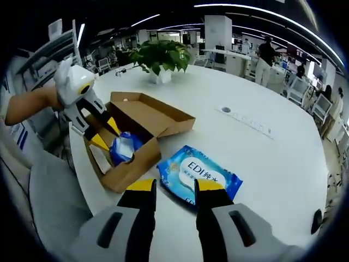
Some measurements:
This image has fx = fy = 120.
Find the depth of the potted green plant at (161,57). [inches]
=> About 21.1 in.
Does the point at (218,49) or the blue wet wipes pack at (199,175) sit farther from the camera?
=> The point at (218,49).
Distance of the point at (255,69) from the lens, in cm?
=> About 192.4 cm.
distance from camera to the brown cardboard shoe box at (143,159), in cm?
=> About 24.4 cm.
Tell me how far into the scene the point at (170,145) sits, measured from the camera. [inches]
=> About 13.3 in.
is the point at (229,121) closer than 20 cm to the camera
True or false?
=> False.
